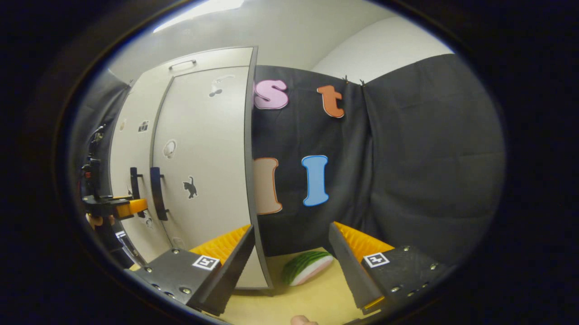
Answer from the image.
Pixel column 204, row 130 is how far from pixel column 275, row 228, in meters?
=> Approximately 0.615 m.
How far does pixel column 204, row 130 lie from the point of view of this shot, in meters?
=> Roughly 0.282 m from the viewpoint.
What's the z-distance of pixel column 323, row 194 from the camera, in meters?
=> It's roughly 0.740 m from the lens.
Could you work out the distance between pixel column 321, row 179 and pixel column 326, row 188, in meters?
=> The distance is about 0.064 m.
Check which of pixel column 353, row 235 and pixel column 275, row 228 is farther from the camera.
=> It would be pixel column 275, row 228.
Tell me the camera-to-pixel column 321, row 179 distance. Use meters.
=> 0.739 m from the camera.
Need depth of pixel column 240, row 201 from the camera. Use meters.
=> Somewhere near 0.294 m.
